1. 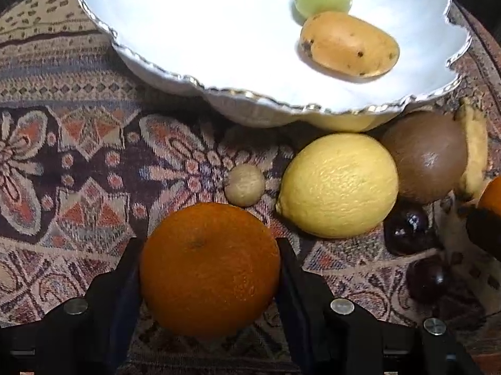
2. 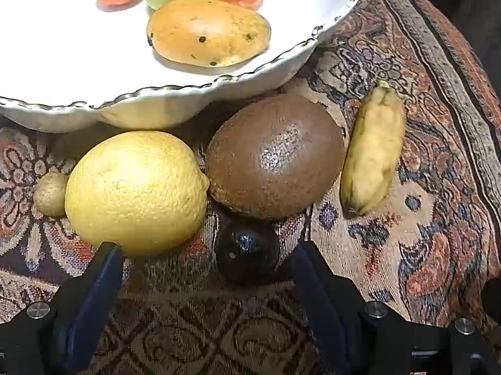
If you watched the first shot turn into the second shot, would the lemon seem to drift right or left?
left
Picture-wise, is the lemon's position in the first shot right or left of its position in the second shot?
right
